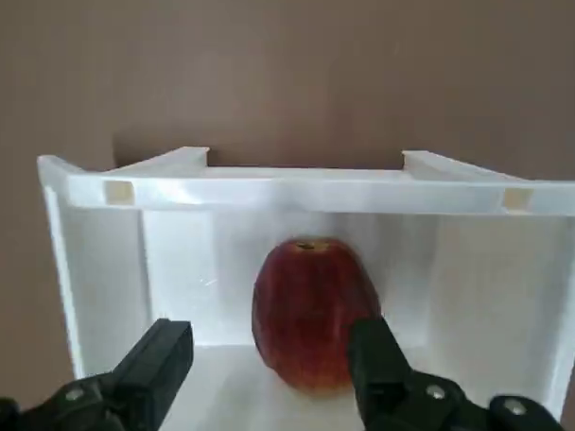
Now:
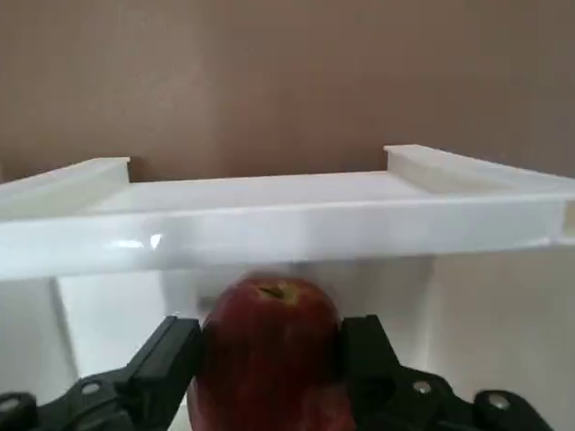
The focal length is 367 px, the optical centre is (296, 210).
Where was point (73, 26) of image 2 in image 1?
[177, 58]
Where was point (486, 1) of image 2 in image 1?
[485, 51]
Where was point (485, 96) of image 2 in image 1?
[482, 123]
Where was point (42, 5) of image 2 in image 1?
[158, 42]
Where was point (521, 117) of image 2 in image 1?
[510, 140]
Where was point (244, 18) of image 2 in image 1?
[301, 56]
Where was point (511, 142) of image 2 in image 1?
[501, 159]
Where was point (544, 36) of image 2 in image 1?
[530, 79]
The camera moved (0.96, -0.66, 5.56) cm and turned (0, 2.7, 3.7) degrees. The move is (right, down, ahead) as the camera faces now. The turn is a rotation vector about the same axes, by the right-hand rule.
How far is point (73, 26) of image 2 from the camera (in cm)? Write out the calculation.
In image 1: (177, 58)
Lens distortion: small
Without the rotation = (177, 58) rotated by (0, -2.7, -3.7) degrees = (148, 64)
Disparity in x = 148 − 73 = 75 px
Pixels from centre = 148 − 296 = -148 px
Depth = (focal length × move right − pixels from centre × move ahead) ÷ disparity = (367 × 0.96 − (-148) × 5.56) ÷ 75 = (352.32 − (-822.88)) ÷ 75 = 1175.2 ÷ 75 = 15.7 cm
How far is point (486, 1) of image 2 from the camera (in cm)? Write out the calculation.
In image 1: (485, 51)
Lens distortion: small
Without the rotation = (485, 51) rotated by (0, -2.7, -3.7) degrees = (453, 43)
Disparity in y = 43 − 1 = 42 px
Pixels from centre = 43 − 210 = -167 px
Depth = (focal length × move down − pixels from centre × move ahead) ÷ disparity = (367 × (-0.66) − (-167) × 5.56) ÷ 42 = (-242.22 − (-928.52)) ÷ 42 = 686.3 ÷ 42 = 16.3 cm
